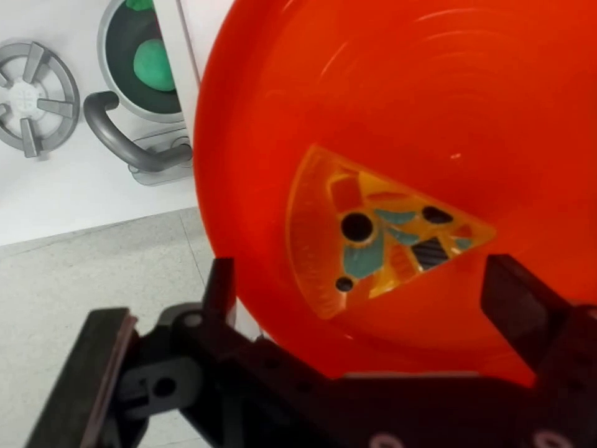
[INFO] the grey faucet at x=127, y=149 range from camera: 40.8 cm
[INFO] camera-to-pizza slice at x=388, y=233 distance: 16.8 cm
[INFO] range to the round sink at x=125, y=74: 55.9 cm
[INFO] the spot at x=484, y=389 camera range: 9.4 cm
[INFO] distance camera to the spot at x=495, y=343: 17.4 cm
